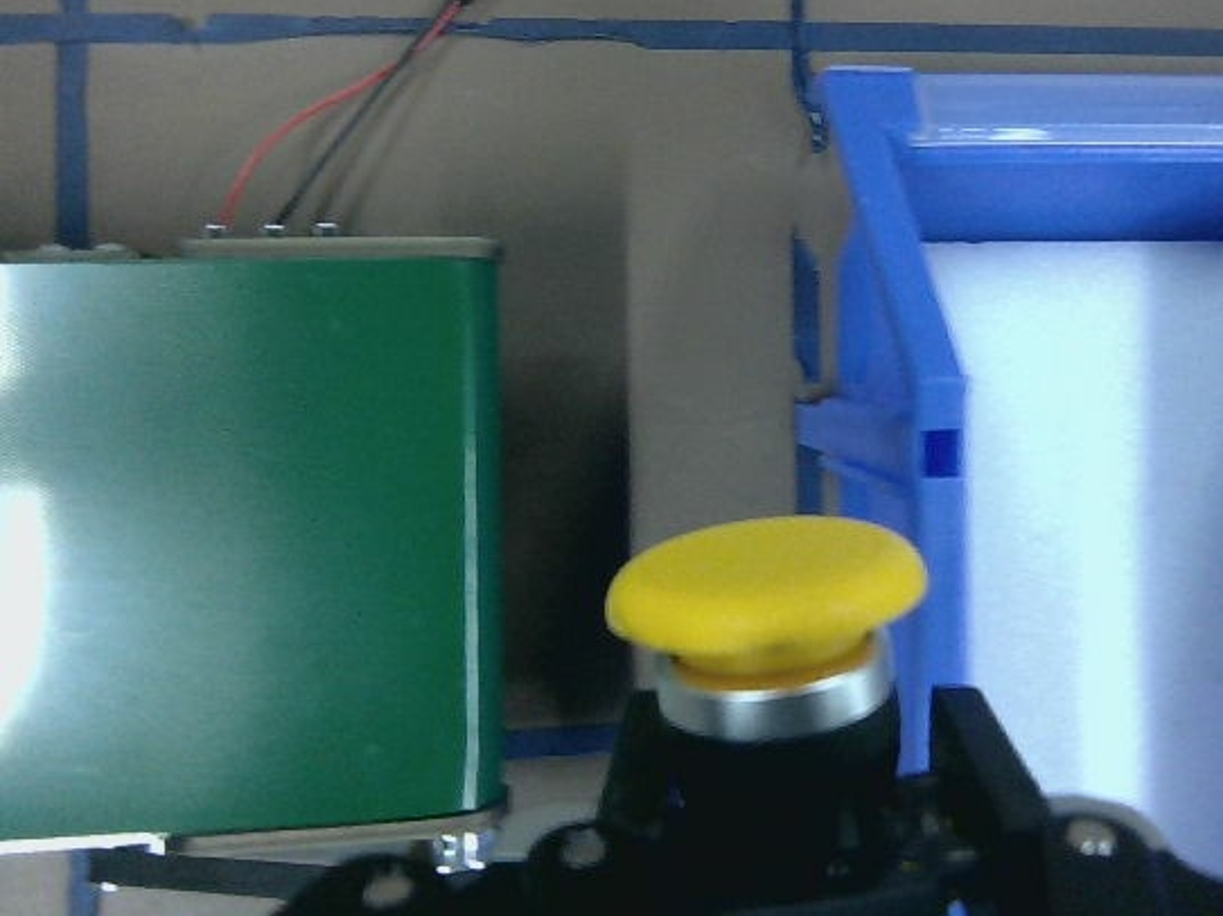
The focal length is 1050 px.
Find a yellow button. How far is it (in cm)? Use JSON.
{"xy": [770, 599], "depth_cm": 13.9}
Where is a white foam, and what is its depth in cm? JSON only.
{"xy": [1160, 465], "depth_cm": 34.9}
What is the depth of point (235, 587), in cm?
27.6
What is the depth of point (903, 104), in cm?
30.5
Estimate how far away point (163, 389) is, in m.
0.274
